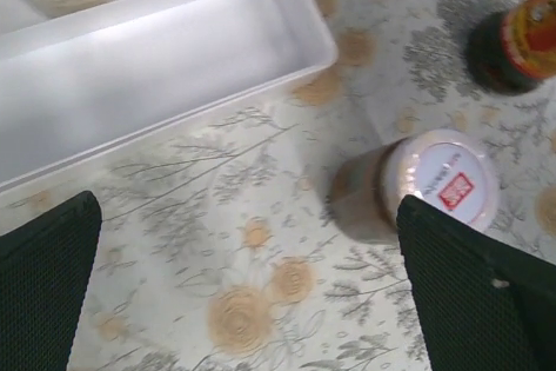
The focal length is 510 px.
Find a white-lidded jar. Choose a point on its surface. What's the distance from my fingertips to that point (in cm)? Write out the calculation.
Where the fingertips would meet: pixel (250, 204), depth ~ 14.9 cm
White-lidded jar: pixel (433, 166), depth ~ 26.1 cm
Forward = object depth - fingertip depth = 26.1 - 14.9 = 11.2 cm
Right of the fingertips ~ 9.3 cm
Down from the fingertips ~ -0.5 cm
Total distance = sqrt(forward**2 + right**2 + down**2) = sqrt(11.2**2 + 9.3**2 + (-0.5)**2) = 14.6 cm
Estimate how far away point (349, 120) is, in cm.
36.0
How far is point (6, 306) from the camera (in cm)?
9.1
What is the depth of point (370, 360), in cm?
33.2
